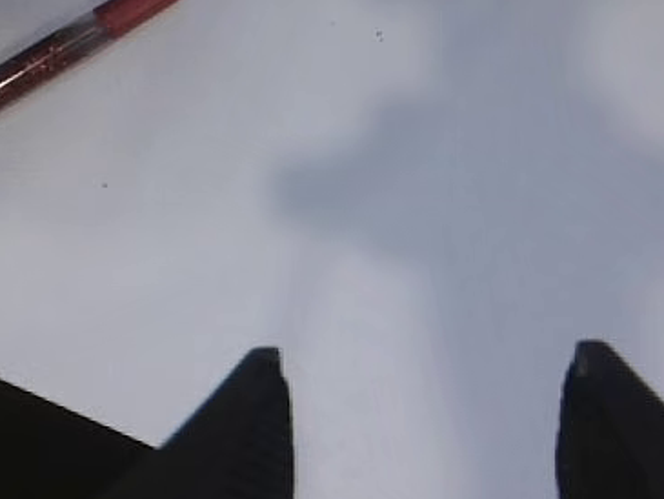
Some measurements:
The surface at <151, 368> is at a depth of 348 millimetres.
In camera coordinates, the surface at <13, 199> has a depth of 356 millimetres.
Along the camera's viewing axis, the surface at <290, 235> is 348 millimetres out.
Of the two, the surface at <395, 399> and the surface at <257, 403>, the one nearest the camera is the surface at <257, 403>.
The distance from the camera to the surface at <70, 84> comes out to 358 millimetres.
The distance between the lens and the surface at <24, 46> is 360 millimetres.
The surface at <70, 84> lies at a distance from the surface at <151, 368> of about 114 millimetres.
